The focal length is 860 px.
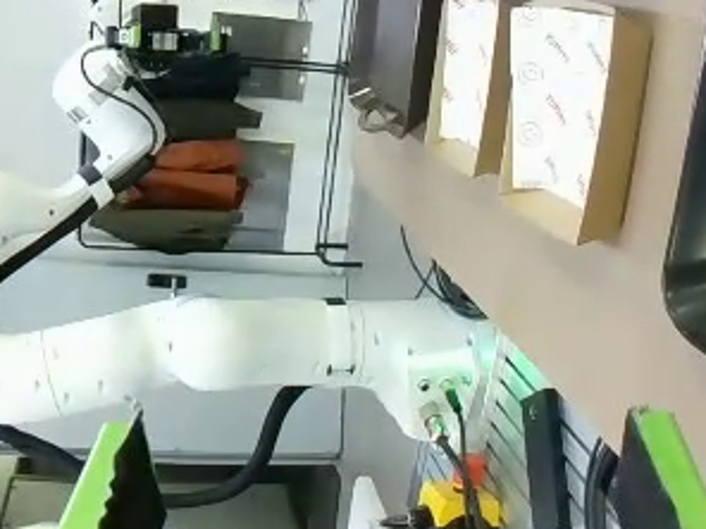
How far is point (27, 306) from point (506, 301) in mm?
4220

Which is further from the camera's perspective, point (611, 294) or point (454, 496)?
point (454, 496)

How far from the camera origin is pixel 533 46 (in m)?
0.56

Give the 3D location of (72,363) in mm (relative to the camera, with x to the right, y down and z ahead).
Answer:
(-332, 121, 988)

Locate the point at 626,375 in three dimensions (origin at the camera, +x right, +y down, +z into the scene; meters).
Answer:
(0.165, 0.069, 0.506)

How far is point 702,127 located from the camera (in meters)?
0.39

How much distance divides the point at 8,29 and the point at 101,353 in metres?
3.58

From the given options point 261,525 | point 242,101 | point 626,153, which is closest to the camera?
point 626,153

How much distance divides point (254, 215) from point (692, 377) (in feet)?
13.64

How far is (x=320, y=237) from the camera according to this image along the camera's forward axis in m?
4.64

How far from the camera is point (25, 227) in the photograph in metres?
1.04

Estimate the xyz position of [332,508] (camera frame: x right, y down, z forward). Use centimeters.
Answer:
(-12.7, 151.6, 522.2)

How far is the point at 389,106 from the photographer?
99.5cm

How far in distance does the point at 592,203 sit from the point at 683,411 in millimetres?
137

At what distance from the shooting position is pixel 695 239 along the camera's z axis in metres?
0.41

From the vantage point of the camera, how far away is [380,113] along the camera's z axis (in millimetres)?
1032

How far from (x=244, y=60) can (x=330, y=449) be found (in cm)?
240.9

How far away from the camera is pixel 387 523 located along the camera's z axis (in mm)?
1171

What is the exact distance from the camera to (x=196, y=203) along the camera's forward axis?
431.3 centimetres

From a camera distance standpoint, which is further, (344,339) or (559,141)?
(344,339)

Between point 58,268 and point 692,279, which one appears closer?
point 692,279

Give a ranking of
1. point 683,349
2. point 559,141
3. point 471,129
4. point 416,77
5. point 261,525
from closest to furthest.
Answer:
point 683,349
point 559,141
point 471,129
point 416,77
point 261,525

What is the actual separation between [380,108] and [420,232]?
0.692 ft
